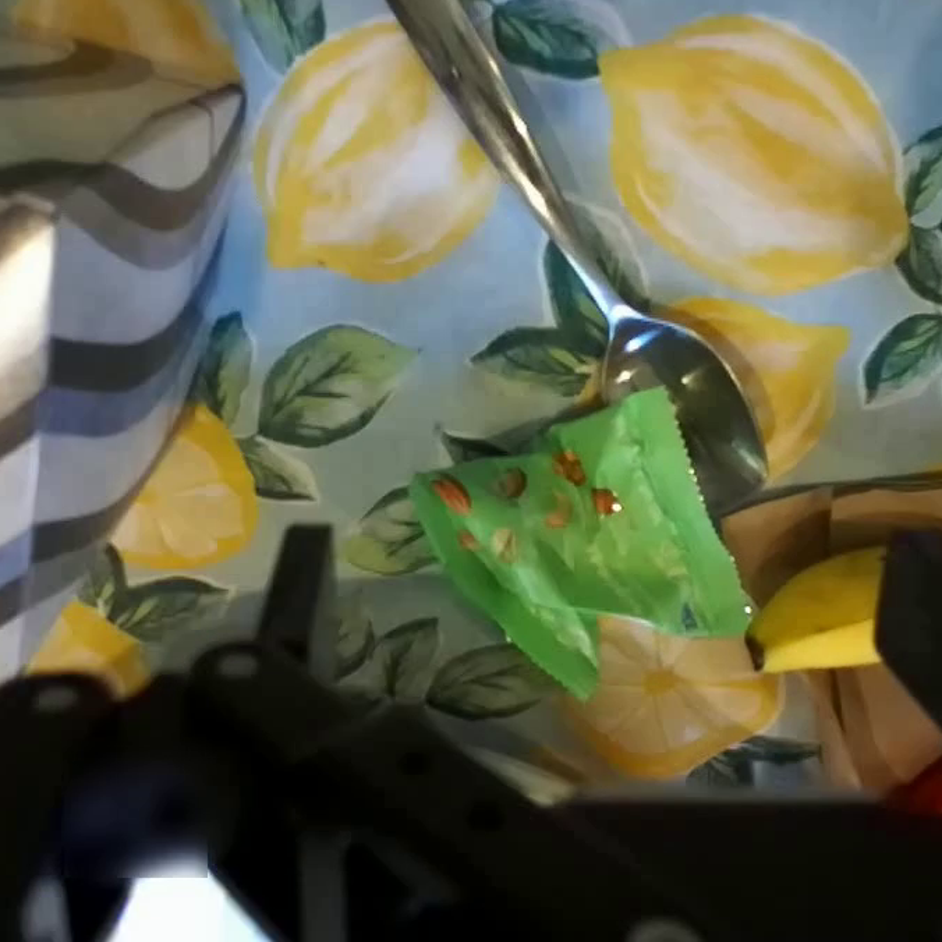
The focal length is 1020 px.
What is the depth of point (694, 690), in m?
0.351
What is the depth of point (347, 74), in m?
0.280
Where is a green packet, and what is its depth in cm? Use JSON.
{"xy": [584, 526], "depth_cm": 30.7}
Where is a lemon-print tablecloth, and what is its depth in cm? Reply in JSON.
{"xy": [439, 335], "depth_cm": 31.1}
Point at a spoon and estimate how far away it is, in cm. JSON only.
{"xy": [523, 160], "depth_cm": 28.2}
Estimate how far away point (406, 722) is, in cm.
9.8
